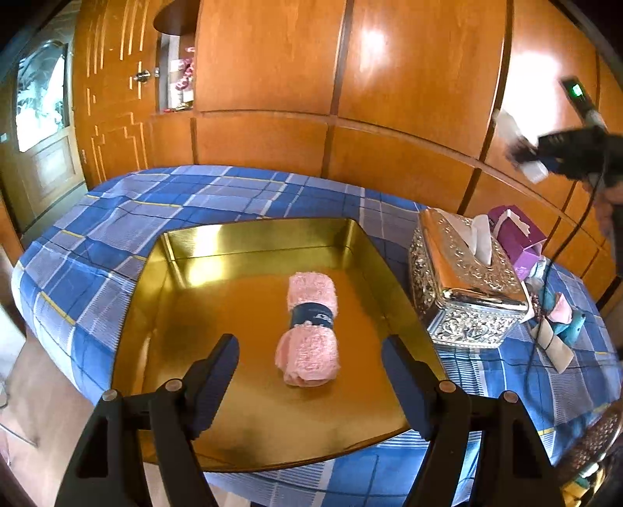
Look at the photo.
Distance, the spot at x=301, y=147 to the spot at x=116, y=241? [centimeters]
47 centimeters

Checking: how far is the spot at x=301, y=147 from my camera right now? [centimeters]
54 centimeters

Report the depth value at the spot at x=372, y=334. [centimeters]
26 centimeters

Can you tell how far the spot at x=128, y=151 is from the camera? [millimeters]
965 millimeters

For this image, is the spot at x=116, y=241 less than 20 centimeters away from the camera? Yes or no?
no

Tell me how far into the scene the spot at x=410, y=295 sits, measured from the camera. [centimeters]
29 centimeters

